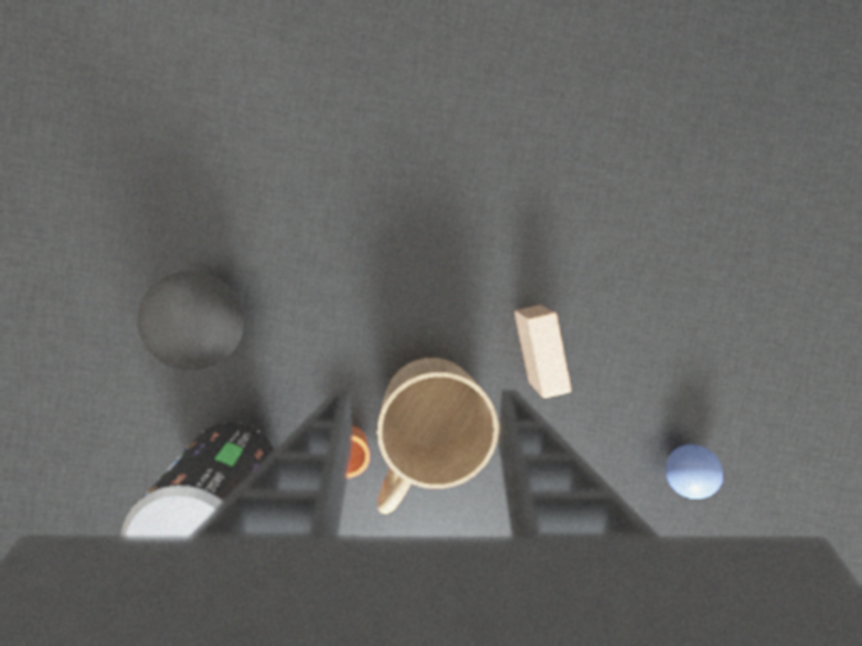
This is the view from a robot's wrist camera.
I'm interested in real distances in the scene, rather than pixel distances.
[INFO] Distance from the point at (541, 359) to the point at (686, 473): 0.146 meters
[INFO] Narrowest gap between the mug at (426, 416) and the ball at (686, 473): 0.150 meters
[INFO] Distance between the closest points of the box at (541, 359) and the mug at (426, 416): 0.039 meters
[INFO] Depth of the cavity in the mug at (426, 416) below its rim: 0.062 meters
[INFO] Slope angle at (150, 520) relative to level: 0°
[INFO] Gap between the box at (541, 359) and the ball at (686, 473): 0.108 meters
